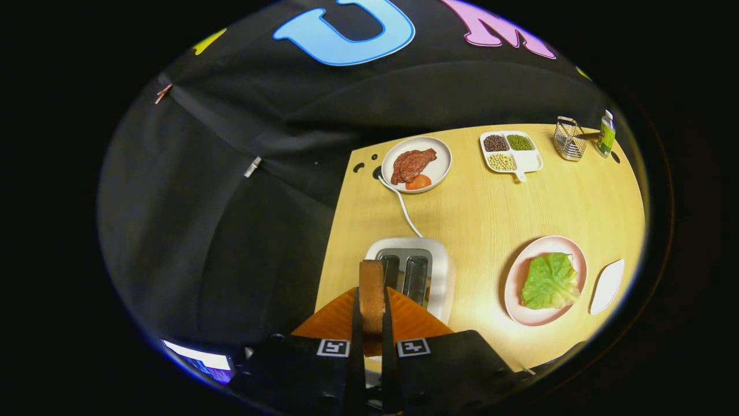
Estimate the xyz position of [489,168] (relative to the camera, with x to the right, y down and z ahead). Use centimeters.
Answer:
(29.1, -13.7, 40.4)

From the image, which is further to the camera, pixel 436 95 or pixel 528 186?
pixel 436 95

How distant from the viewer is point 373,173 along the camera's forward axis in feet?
1.976

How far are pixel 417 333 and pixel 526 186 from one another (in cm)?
44.6

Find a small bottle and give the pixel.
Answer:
(605, 134)

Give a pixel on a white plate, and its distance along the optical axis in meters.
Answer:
(440, 167), 0.473 meters

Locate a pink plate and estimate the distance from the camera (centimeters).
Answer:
(517, 277), 26.6 centimeters

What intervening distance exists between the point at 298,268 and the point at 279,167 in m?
0.525

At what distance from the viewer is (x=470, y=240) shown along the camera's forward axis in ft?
1.195

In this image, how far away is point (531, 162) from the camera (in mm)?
330

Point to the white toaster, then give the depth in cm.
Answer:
[441, 271], 21.5 cm

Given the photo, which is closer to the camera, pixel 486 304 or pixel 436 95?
pixel 486 304

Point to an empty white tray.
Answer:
[606,286]

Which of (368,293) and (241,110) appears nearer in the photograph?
(368,293)

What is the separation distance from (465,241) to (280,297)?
74.3 cm

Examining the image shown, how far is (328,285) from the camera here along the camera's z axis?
0.497 metres

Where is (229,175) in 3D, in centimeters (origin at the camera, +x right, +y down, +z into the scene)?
(-56.9, -17.8, 56.3)

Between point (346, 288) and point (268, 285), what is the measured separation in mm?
410

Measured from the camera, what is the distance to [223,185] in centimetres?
54.1

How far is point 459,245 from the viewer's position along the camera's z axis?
37.1 cm

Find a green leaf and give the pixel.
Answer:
(550, 281)

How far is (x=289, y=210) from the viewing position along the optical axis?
0.798m

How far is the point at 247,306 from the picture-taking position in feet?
1.723
